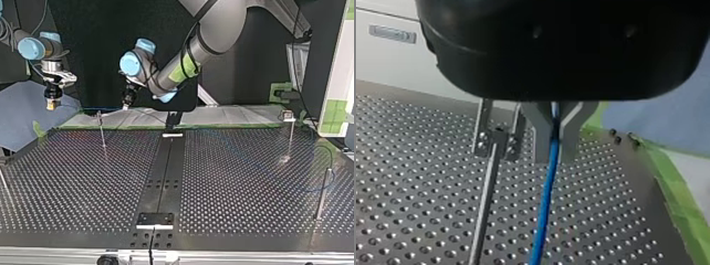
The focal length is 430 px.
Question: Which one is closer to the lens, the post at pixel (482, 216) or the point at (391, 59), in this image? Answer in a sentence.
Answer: That would be the post at pixel (482, 216).

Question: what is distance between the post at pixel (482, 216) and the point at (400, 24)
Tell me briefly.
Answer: About 89.0cm apart.

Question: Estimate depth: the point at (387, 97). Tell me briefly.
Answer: 62.5cm, roughly.

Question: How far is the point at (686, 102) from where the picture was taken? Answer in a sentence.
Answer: I'd estimate 92.9cm.

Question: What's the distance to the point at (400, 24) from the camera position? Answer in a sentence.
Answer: The point at (400, 24) sits about 107.3cm away.

